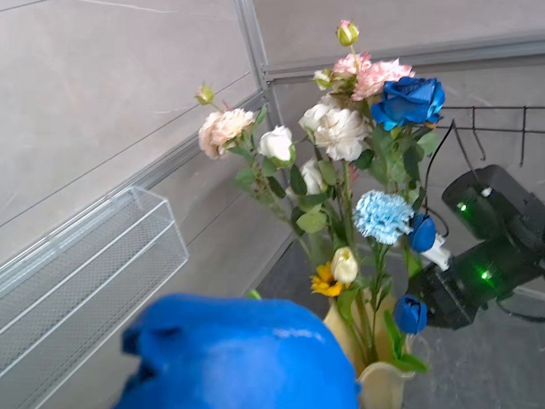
### the blue rose how wide
5.2 cm

### Is the yellow vase nearer the camera than the blue rose, or is it the reverse?
the blue rose

### Estimate the true distance between the blue rose located at (409, 100) and the yellow vase located at (381, 388).
35.8 cm

